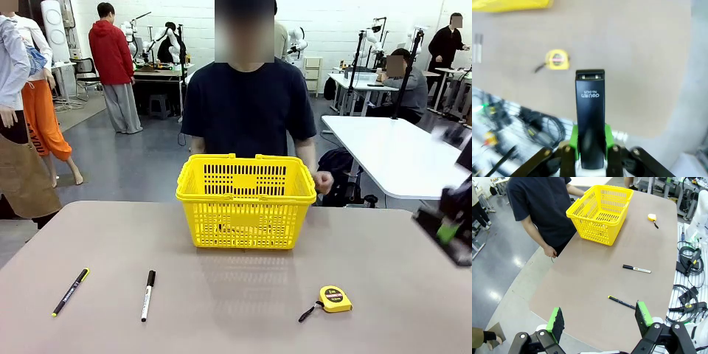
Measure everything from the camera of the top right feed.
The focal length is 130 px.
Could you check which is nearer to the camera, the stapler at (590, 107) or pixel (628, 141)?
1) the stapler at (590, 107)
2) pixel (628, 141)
1
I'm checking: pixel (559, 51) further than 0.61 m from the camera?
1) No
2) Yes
1
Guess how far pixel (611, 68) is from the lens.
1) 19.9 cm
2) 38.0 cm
2
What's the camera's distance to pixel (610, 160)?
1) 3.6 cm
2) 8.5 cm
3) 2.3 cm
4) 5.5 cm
2
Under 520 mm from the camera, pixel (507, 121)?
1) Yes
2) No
2
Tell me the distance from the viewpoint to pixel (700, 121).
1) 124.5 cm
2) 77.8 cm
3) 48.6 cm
1
